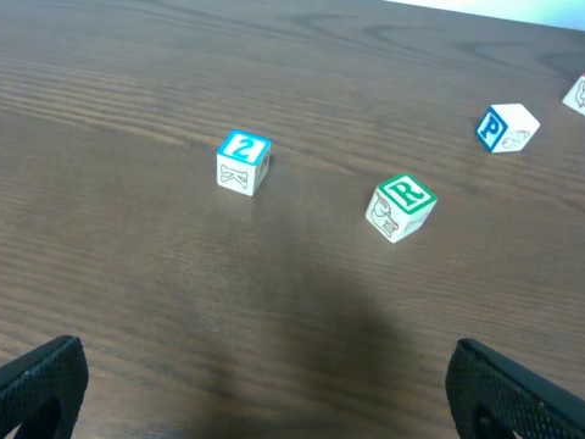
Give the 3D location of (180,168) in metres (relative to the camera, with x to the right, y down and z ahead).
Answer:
(-0.084, -0.038, 0.290)

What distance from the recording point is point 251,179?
26.8 centimetres

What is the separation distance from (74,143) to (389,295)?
254 millimetres

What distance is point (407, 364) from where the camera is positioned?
22.1 cm

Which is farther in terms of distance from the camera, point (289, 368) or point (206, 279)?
point (206, 279)

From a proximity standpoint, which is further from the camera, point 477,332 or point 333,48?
point 333,48

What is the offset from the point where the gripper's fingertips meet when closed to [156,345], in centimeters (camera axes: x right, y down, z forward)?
(-6.5, 3.4, 11.2)

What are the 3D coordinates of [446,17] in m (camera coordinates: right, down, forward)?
(0.197, -0.259, 0.520)

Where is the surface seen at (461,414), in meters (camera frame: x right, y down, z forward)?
(0.038, 0.044, 0.092)

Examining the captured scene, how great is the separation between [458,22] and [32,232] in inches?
21.00

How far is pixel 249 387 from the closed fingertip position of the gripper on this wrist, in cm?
11.9

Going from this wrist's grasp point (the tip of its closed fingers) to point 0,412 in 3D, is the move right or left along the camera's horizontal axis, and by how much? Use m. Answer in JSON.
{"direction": "left", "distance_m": 0.042}

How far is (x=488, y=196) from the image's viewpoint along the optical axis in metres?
0.315

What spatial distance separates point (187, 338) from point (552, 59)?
51.6 centimetres

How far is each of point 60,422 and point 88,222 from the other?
191 millimetres

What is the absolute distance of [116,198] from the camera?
26.5 cm

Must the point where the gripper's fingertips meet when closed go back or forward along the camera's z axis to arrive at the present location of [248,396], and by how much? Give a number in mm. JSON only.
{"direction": "forward", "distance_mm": 103}

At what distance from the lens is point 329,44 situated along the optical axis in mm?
437

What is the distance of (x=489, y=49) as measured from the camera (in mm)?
478

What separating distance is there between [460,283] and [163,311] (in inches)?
7.26

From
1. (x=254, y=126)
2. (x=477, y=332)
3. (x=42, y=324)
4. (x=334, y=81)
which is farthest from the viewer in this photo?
(x=334, y=81)

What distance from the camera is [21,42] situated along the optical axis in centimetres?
36.9

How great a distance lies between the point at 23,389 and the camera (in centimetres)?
6.9

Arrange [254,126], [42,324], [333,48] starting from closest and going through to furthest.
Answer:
1. [42,324]
2. [254,126]
3. [333,48]

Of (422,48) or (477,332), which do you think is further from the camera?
(422,48)

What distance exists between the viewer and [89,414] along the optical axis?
0.181m

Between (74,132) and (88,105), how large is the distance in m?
0.035
